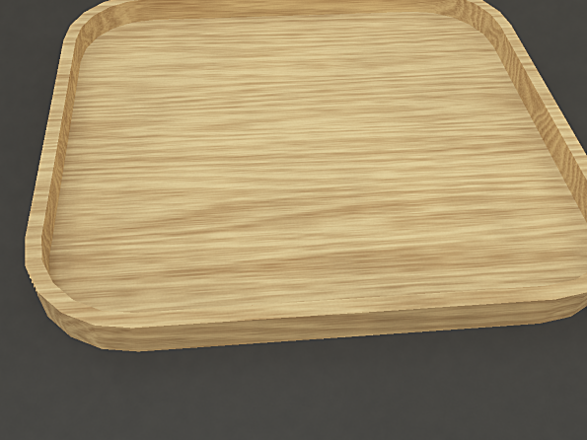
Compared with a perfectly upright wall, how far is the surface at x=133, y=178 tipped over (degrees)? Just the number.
90
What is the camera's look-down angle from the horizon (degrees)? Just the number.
50
